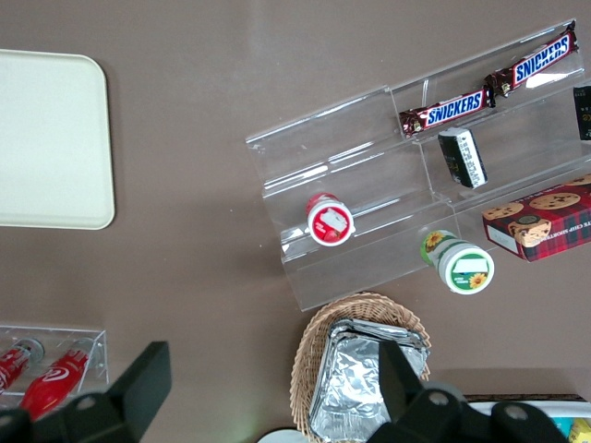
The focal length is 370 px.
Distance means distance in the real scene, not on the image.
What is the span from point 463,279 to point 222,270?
0.384 m

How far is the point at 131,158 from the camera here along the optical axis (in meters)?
0.565

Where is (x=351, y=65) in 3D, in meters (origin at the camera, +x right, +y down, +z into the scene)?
(0.074, -0.225, 0.541)

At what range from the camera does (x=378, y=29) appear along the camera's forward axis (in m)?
0.531

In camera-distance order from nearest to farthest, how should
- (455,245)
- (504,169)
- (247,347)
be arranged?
1. (455,245)
2. (504,169)
3. (247,347)

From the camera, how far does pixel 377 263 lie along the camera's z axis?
50.3 centimetres

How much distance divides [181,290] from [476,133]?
539mm

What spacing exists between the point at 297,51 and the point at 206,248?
0.337 m

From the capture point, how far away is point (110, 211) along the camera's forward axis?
0.579 metres

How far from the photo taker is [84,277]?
612 mm

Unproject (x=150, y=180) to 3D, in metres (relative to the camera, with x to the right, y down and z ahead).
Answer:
(-0.235, -0.060, 0.574)

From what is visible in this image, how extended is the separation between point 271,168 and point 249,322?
0.889ft

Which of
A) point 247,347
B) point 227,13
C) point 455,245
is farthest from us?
point 247,347

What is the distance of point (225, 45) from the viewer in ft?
1.733

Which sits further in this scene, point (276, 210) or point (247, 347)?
point (247, 347)

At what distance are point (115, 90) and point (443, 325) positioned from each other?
0.653m

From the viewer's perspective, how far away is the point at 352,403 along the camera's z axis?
573mm

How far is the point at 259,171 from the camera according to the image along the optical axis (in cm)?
57.3

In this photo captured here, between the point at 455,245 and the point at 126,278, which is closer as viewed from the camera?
the point at 455,245

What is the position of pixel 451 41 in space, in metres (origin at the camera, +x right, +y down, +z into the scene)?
(0.219, -0.260, 0.539)

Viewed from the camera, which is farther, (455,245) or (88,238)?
(88,238)

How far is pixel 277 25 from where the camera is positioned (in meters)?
0.525

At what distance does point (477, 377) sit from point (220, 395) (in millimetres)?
472
